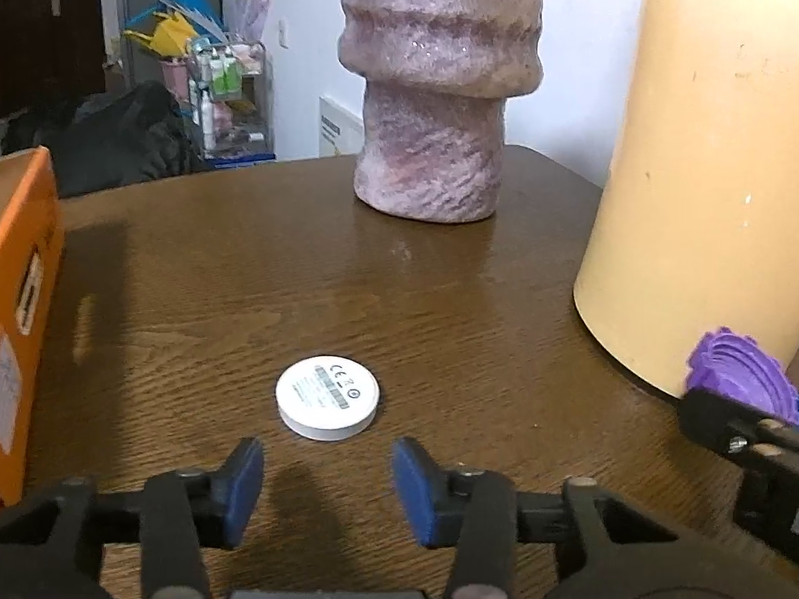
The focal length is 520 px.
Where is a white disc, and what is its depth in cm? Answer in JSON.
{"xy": [327, 395], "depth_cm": 20.3}
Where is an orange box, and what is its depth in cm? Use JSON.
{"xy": [7, 305], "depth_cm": 17.9}
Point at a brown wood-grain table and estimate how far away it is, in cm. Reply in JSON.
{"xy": [209, 305], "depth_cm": 26.4}
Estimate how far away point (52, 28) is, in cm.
328.6
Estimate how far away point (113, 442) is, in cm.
19.0
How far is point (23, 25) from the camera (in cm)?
315.7
